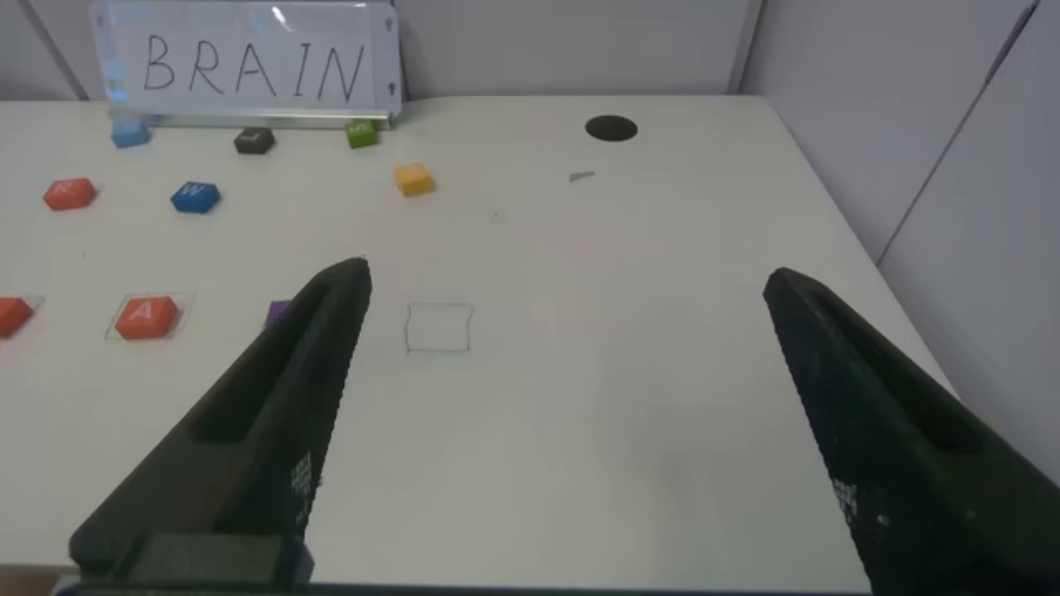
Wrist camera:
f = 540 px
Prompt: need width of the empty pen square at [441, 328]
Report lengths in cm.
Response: 4.8 cm

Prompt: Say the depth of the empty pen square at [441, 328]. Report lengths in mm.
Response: 409 mm

